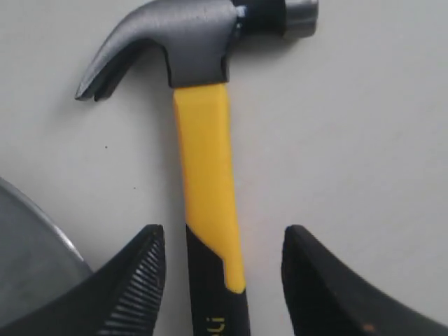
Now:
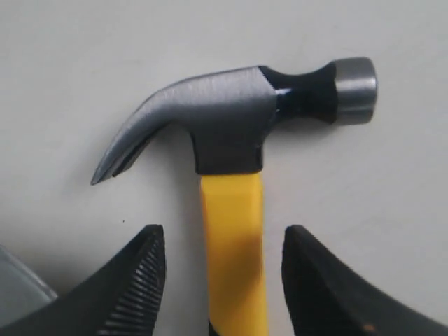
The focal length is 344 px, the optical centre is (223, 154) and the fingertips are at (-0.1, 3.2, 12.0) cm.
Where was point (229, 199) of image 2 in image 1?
[199, 108]
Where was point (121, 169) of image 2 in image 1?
[103, 91]
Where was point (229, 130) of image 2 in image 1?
[197, 43]
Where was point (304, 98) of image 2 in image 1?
[259, 15]
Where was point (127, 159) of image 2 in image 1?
[108, 81]
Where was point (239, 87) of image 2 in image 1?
[203, 5]
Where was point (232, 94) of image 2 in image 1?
[197, 11]
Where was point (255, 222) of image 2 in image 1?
[222, 129]
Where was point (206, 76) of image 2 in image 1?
out of view
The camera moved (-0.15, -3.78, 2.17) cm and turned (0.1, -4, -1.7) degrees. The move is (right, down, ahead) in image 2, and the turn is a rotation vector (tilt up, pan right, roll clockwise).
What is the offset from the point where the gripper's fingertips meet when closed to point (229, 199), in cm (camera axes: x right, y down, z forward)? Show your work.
In image 1: (199, 108)
Lens distortion: small
Corrected for the turn = (199, 108) rotated by (-0.1, 4, 1.7) degrees = (224, 108)
Shift in y = 108 − 199 = -91 px
Pixels from centre = 108 − 154 = -46 px
Depth = (focal length × move down − pixels from centre × move ahead) / shift = (344 × (-3.78) − (-46) × 2.17) / (-91) = (-1300.32 − (-99.82)) / (-91) = -1200.5 / (-91) = 13.2 cm
Right of the camera = (x − centre x) × depth / focal length = (229 − 223) × 13.2 / 344 = 0.2 cm
Down from the camera = (y − centre y) × depth / focal length = (199 − 154) × 13.2 / 344 = 1.7 cm
Offset = (right, down, depth) − fingertips = (0.2, 1.7, 13.2) − (-0.1, 3.2, 12.0) = (0.3, -1.5, 1.2) cm
Between the fingers? no
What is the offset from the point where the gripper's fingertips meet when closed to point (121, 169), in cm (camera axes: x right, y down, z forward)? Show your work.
In image 1: (103, 91)
Lens distortion: small
Corrected for the turn = (103, 91) rotated by (-0.1, 4, 1.7) degrees = (131, 90)
Shift in y = 90 − 169 = -79 px
Pixels from centre = 90 − 154 = -64 px
Depth = (focal length × move down − pixels from centre × move ahead) / shift = (344 × (-3.78) − (-64) × 2.17) / (-79) = (-1300.32 − (-138.88)) / (-79) = -1161.44 / (-79) = 14.7 cm
Right of the camera = (x − centre x) × depth / focal length = (121 − 223) × 14.7 / 344 = -4.4 cm
Down from the camera = (y − centre y) × depth / focal length = (169 − 154) × 14.7 / 344 = 0.6 cm
Offset = (right, down, depth) − fingertips = (-4.4, 0.6, 14.7) − (-0.1, 3.2, 12.0) = (-4.3, -2.6, 2.7) cm
Between the fingers? no
